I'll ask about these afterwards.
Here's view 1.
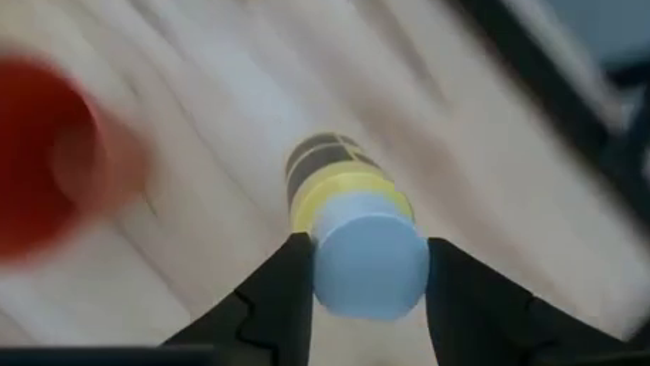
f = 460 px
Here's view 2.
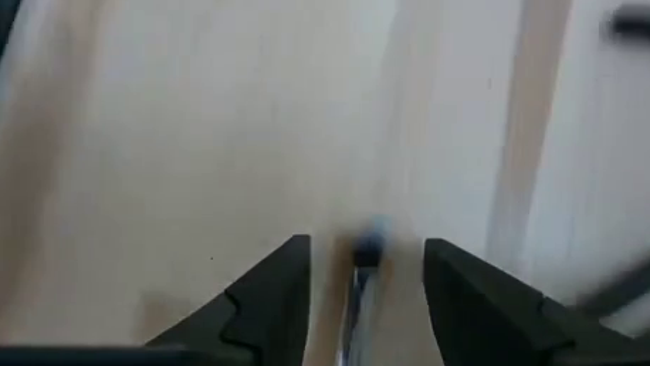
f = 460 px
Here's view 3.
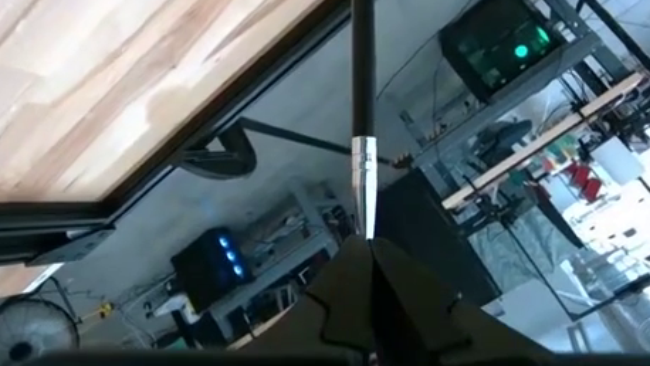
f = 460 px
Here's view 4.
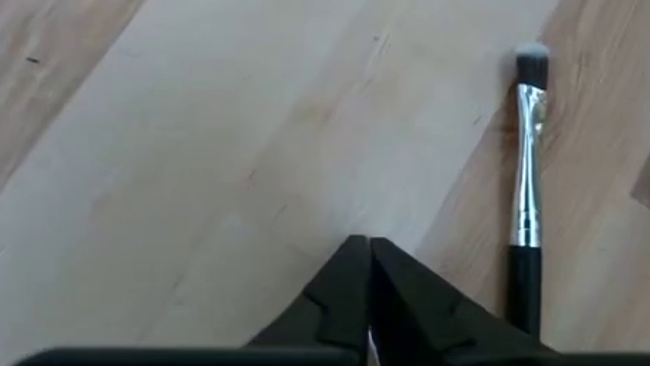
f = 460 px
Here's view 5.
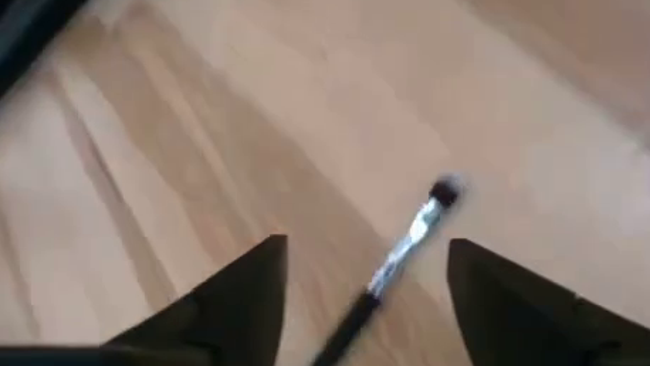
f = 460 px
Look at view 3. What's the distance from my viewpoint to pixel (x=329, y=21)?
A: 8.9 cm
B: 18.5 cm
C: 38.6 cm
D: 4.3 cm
C
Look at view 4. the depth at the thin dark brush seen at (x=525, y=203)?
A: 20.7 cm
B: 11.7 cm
B
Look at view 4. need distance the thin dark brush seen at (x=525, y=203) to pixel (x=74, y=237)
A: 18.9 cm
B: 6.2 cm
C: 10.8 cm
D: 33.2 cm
C
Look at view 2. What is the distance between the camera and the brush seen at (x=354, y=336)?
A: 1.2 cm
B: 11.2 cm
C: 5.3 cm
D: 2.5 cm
B
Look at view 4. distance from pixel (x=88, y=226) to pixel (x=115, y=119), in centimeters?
2.5 cm
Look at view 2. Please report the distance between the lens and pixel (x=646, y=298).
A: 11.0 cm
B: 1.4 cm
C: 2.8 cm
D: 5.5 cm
A
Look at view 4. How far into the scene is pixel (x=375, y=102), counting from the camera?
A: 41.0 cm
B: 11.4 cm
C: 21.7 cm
B
